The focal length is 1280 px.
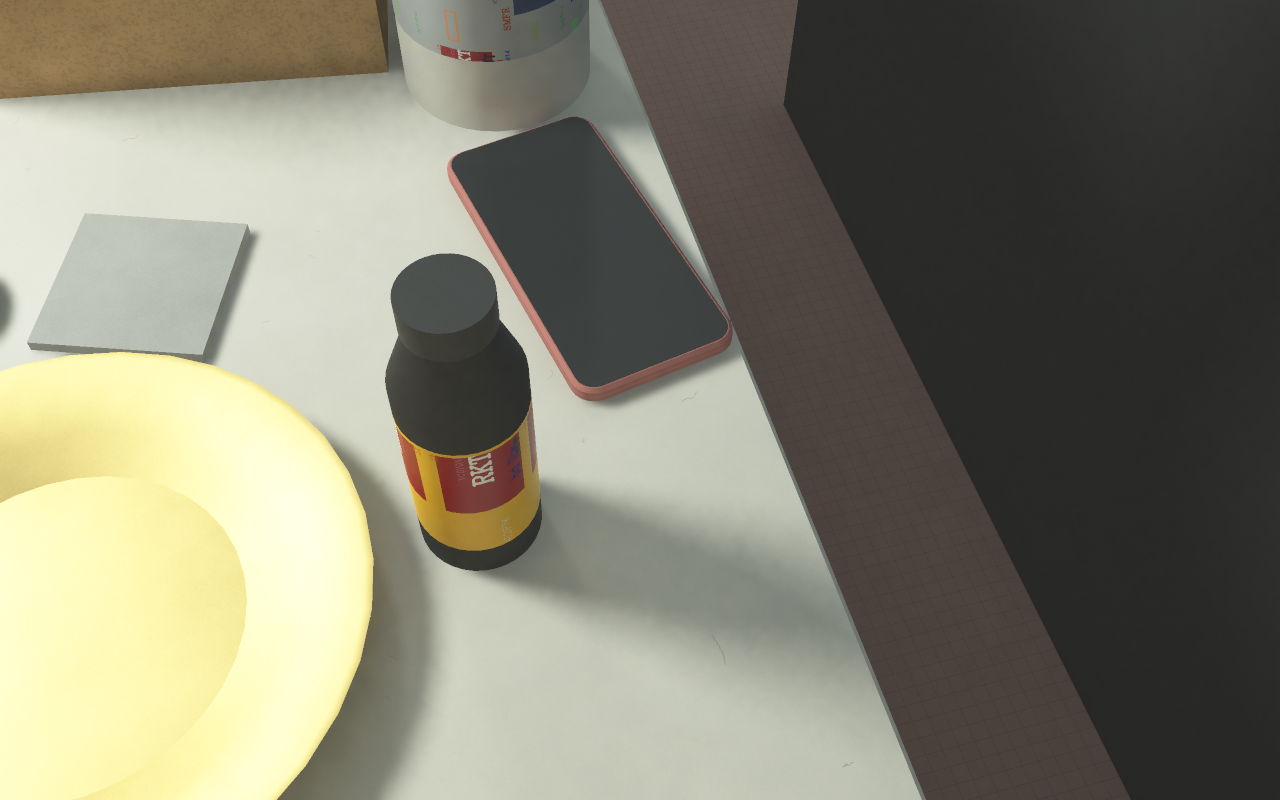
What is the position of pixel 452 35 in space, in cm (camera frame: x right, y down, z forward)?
(-8.0, -15.5, 54.2)

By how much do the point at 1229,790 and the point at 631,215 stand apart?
639 mm

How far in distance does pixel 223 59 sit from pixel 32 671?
29.7cm

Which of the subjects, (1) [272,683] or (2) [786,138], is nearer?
(1) [272,683]

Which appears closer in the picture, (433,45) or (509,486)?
(509,486)

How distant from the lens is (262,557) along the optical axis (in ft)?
1.468

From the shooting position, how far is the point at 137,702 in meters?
0.419

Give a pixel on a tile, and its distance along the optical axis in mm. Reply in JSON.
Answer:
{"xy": [141, 287], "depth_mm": 521}

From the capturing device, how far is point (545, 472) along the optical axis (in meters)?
0.478

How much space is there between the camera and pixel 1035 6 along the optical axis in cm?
91.6

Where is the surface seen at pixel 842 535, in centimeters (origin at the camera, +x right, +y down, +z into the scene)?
(18.5, 12.3, 116.3)

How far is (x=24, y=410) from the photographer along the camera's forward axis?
0.473 metres

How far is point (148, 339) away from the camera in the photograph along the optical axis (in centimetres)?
50.5

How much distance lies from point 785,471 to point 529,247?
0.476 ft

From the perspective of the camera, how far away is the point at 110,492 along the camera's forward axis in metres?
0.465

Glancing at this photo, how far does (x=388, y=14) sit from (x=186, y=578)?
1.035 ft

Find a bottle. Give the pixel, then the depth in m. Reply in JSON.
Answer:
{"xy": [463, 414], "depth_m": 0.379}

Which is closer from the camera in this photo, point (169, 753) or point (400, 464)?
point (169, 753)

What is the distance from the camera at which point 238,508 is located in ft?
1.504
